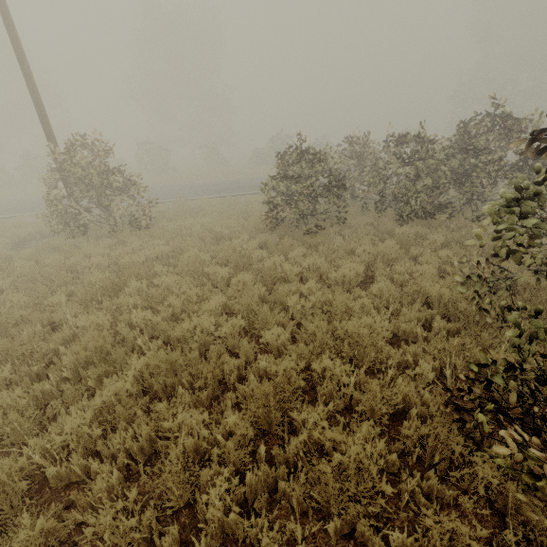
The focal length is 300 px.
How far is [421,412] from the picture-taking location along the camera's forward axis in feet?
11.9

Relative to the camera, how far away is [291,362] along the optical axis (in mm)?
4137

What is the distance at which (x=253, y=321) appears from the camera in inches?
231

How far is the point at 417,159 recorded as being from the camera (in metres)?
9.25

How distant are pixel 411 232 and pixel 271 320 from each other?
234 inches

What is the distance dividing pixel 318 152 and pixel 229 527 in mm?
8977

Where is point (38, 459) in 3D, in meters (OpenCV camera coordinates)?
(-2.53, 2.01, 3.27)

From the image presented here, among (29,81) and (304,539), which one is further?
(29,81)

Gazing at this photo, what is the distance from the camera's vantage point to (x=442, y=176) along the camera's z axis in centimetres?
984

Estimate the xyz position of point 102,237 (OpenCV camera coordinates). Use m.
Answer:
(-6.06, -1.29, 11.02)

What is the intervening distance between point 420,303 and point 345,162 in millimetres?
8621

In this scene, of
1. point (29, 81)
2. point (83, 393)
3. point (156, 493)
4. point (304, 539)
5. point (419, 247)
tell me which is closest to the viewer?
point (304, 539)

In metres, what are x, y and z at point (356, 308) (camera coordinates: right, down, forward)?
(1.52, 0.65, 5.46)

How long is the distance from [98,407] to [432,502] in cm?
400

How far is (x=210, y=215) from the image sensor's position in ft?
42.6

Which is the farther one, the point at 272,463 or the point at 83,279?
the point at 83,279

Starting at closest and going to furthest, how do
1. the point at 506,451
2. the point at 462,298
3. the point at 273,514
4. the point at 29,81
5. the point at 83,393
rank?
the point at 506,451, the point at 273,514, the point at 83,393, the point at 462,298, the point at 29,81

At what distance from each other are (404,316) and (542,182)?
2639 mm

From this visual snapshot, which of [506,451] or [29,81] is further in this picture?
[29,81]

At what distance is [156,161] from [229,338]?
29.0 m

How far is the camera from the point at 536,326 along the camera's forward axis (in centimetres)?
254

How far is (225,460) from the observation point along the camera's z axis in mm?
3300

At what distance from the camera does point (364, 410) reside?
150 inches
